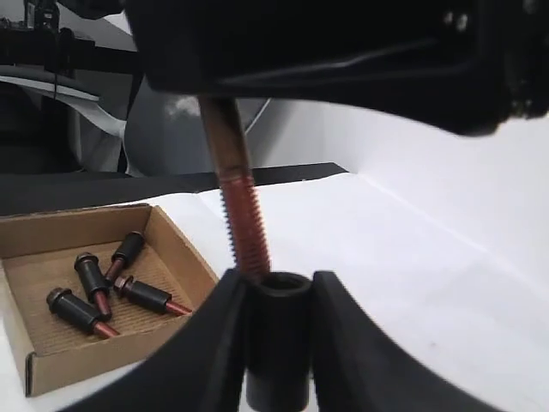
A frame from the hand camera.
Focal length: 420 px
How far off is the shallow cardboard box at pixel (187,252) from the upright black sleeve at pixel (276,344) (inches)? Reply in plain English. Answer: Measured point to point, the upright black sleeve at pixel (276,344) and the shallow cardboard box at pixel (187,252) are 12.4 inches apart.
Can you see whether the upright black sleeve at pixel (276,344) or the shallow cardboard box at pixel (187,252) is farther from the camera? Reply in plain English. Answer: Comparing the upright black sleeve at pixel (276,344) with the shallow cardboard box at pixel (187,252), the object at greater depth is the shallow cardboard box.
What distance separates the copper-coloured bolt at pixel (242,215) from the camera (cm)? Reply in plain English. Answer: In this image, the depth of the copper-coloured bolt at pixel (242,215) is roughly 10.4 centimetres.
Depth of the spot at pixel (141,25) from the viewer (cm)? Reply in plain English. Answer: From where the picture was taken, the spot at pixel (141,25) is about 8.9 centimetres away.
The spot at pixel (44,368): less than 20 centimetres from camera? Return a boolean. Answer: false
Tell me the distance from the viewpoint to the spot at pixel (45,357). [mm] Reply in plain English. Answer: From the lens, the spot at pixel (45,357) is about 267 millimetres away.
